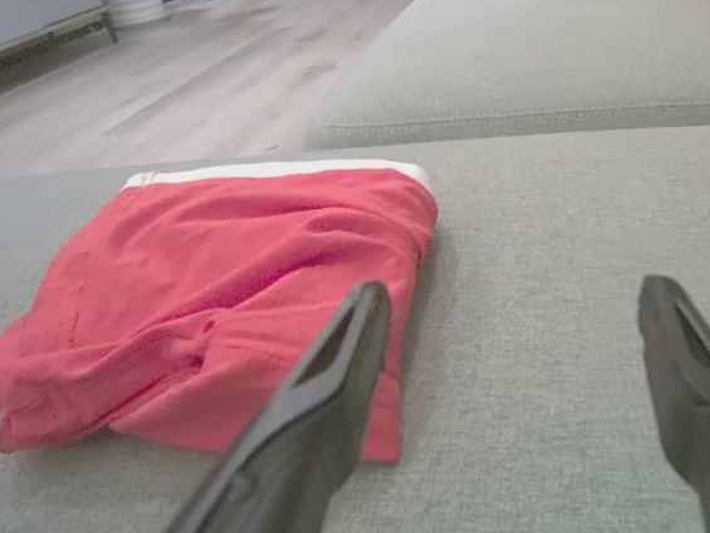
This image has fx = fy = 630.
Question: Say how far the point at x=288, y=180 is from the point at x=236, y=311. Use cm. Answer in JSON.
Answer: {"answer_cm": 9.2}

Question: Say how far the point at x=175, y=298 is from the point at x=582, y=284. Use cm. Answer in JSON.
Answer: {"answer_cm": 16.1}

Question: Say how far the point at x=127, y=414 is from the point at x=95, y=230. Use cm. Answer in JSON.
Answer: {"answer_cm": 10.1}

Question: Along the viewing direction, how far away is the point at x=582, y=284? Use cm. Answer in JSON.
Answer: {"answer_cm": 25.3}

